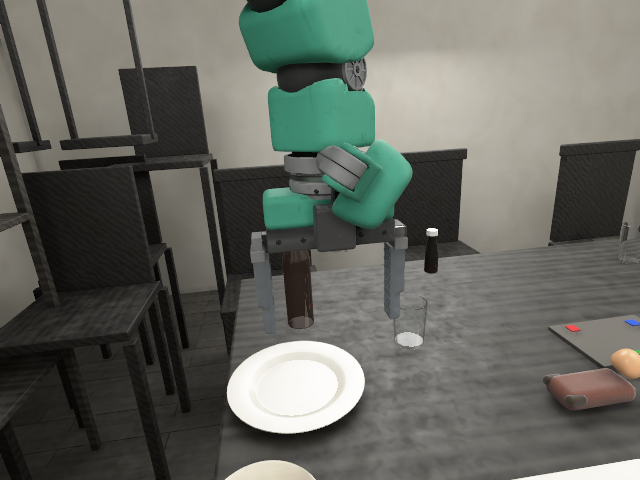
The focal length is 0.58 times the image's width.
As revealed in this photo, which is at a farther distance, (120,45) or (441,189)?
(120,45)

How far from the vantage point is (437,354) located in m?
0.803

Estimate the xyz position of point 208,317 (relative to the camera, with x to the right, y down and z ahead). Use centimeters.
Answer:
(-75.6, 52.6, 257.7)

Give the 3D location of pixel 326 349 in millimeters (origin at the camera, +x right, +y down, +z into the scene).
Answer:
(14, 235, 815)

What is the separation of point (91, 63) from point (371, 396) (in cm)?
271.2

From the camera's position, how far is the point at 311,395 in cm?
69.9

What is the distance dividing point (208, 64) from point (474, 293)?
7.491 ft

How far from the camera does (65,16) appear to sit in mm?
2325

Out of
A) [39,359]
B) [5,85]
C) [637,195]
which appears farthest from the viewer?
[637,195]

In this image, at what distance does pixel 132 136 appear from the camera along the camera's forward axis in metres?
1.558

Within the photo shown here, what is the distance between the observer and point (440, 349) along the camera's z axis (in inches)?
32.26

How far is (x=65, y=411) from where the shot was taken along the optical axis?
1.789 m

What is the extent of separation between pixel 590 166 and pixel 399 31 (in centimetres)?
150.1

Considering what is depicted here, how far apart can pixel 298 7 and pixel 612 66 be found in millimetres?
3703

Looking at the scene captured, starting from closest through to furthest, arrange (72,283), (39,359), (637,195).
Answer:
(39,359), (72,283), (637,195)

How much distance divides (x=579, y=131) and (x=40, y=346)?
3679 millimetres

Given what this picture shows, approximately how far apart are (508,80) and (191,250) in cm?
269.7

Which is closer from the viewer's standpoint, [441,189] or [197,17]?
[441,189]

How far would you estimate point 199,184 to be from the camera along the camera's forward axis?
2737 millimetres

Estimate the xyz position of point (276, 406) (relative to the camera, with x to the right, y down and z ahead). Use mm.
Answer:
(-78, 297, 678)

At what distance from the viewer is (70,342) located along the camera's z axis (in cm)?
115.6

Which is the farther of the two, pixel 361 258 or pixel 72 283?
pixel 361 258

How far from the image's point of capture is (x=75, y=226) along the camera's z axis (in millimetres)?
1420
